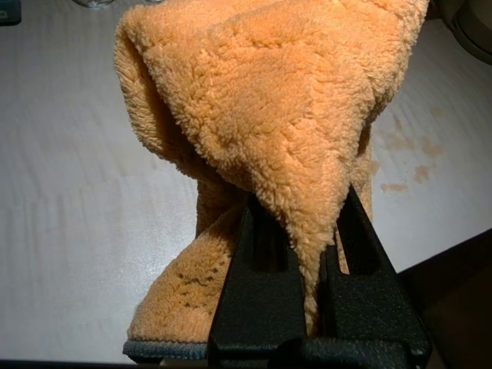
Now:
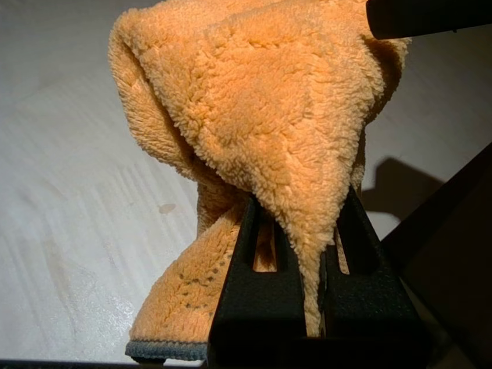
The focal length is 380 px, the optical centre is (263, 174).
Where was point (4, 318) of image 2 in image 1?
[171, 220]
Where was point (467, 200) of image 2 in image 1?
out of view
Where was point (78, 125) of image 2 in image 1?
hidden
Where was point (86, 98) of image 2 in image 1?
hidden
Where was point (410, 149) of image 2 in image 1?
[486, 186]
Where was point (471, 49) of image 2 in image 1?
out of view
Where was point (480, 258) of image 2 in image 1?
out of view
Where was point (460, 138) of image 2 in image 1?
out of view
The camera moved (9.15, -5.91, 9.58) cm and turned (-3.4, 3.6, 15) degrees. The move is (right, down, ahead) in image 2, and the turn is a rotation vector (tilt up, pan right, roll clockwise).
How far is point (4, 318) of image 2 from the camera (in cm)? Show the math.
Match in image 1: (171, 220)
Lens distortion: small
Without the rotation = (171, 220) rotated by (3.4, -3.6, -15) degrees = (159, 224)
Disparity in x = 159 - 4 = 155 px
Pixels from centre = 159 - 263 = -104 px
Depth = (focal length * move right - pixels from centre * move ahead) / disparity = (380 * 9.15 - (-104) * 9.58) / 155 = (3477 - (-996.32)) / 155 = 4473.32 / 155 = 28.9 cm
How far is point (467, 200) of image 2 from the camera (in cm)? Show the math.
Match in image 1: out of view, so can't triangulate
Depth ~ 75.8 cm
